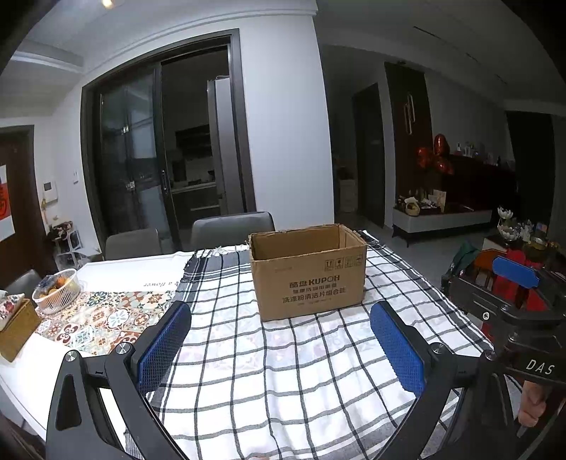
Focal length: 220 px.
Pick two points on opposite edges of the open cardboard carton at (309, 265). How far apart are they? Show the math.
Real span ≈ 20.9 cm
Edges: (306, 227), (315, 314)
Span in pixels = √((315 - 306)² + (314 - 227)²) = 87 px
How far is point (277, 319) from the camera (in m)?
0.449
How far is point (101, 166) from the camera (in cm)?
140.3
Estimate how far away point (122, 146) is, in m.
1.382
